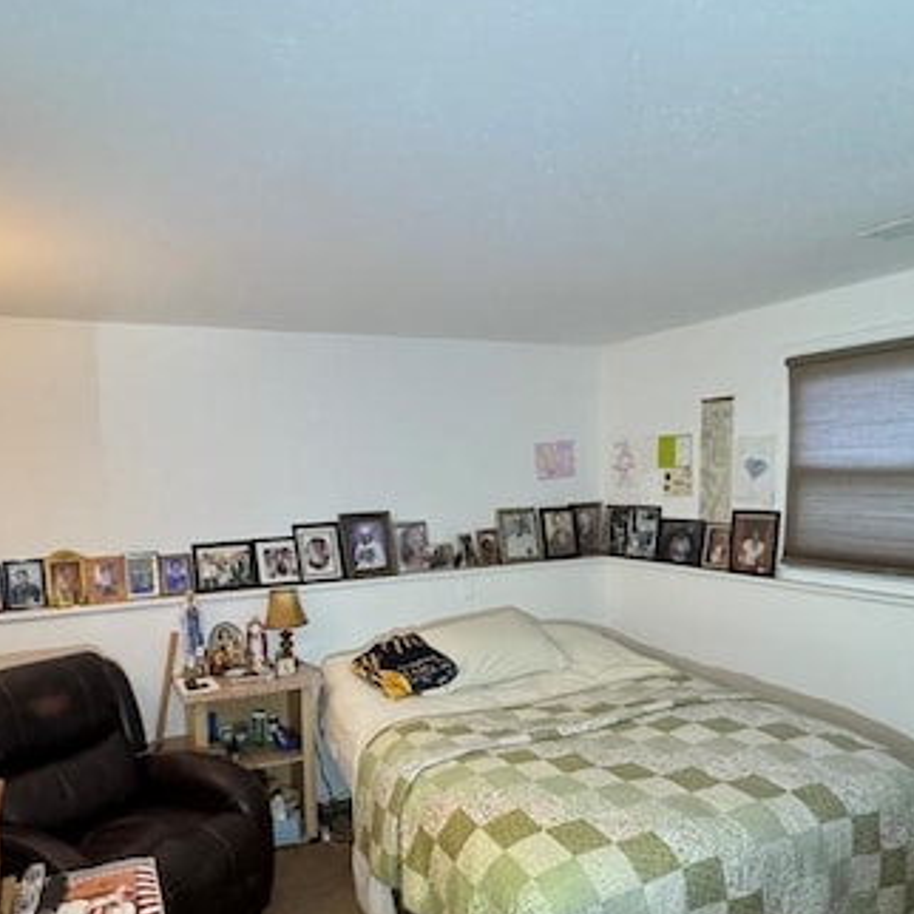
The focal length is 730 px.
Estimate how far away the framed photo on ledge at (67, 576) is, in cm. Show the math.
Edge pixels: (65, 550), (65, 608)
Real size ~ 25.7 cm
Size in the image = 608 - 550 = 58 px
Distance from the camera = focal length * real size / size in the image = 730 * 25.7 / 58 = 323.5 cm
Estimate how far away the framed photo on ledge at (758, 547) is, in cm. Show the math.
Edge pixels: (755, 510), (755, 576)
Real size ~ 30.1 cm
Size in the image = 576 - 510 = 66 px
Distance from the camera = focal length * real size / size in the image = 730 * 30.1 / 66 = 332.9 cm
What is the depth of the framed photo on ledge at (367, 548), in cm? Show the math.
Edge pixels: (367, 511), (367, 577)
Real size ~ 33.4 cm
Size in the image = 577 - 511 = 66 px
Distance from the camera = focal length * real size / size in the image = 730 * 33.4 / 66 = 369.4 cm
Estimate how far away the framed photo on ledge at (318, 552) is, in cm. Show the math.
Edge pixels: (318, 522), (318, 582)
Real size ~ 29.6 cm
Size in the image = 582 - 522 = 60 px
Distance from the camera = focal length * real size / size in the image = 730 * 29.6 / 60 = 360.1 cm
